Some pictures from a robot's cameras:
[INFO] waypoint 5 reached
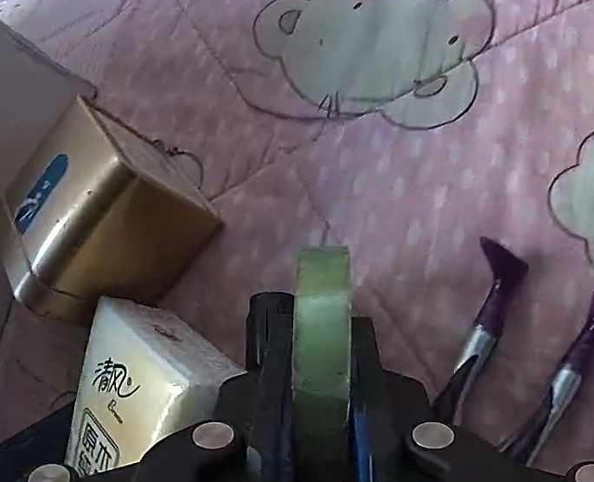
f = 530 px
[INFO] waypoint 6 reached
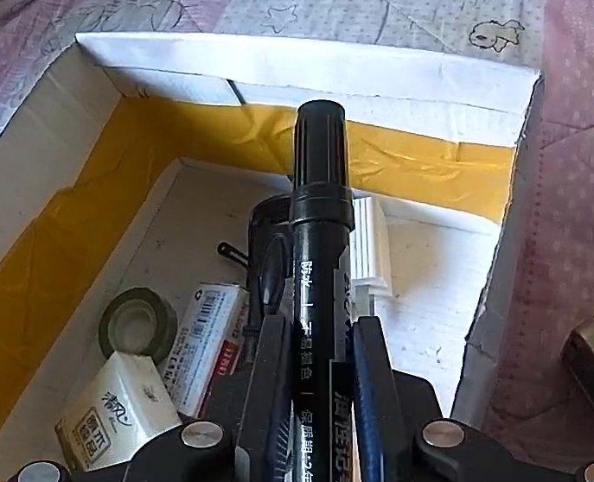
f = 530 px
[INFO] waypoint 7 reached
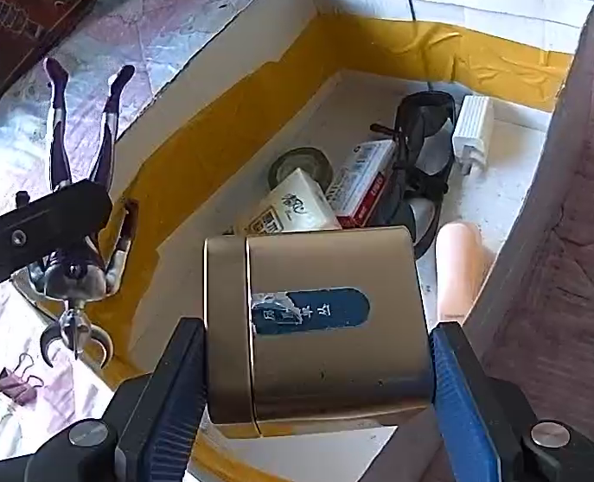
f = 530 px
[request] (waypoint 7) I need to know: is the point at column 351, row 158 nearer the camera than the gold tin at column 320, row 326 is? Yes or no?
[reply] No.
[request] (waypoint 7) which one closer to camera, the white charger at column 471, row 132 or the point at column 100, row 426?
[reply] point at column 100, row 426
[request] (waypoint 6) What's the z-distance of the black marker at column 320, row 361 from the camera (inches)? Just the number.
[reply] 4.5
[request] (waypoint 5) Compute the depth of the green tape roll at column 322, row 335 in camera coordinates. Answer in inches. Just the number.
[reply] 3.9
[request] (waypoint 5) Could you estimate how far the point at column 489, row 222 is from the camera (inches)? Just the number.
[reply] 4.9
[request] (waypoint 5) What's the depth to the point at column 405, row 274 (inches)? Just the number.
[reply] 5.2
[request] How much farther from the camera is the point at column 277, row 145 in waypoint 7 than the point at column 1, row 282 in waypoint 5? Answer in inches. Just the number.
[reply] 8.5
